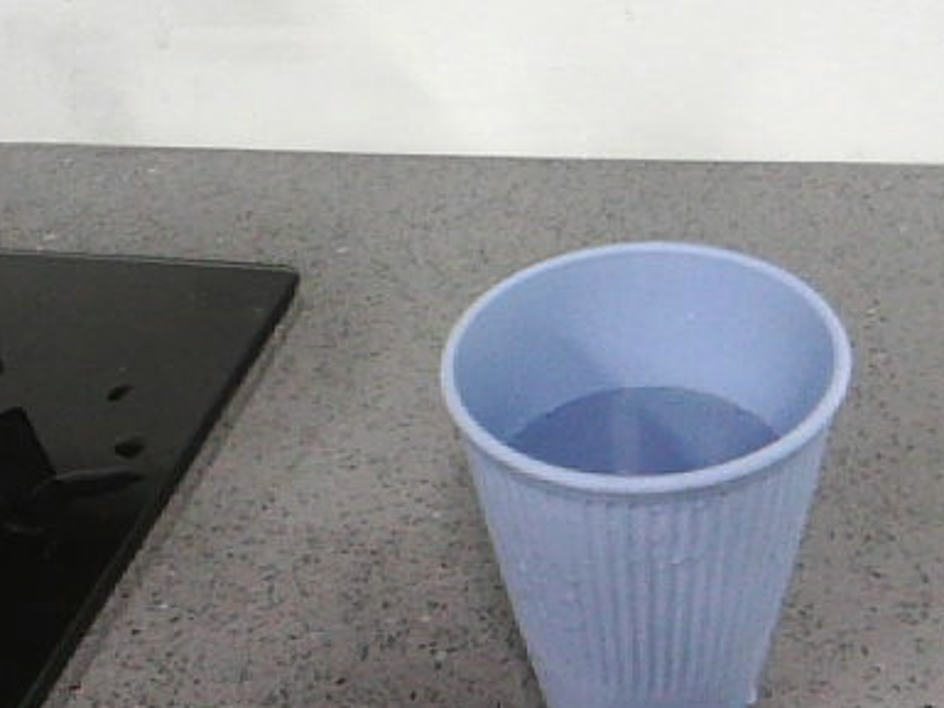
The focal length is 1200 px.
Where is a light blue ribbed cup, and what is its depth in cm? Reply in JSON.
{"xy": [643, 579], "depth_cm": 23.5}
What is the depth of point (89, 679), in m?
0.34
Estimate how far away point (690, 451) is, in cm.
29.1
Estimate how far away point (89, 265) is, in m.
0.48
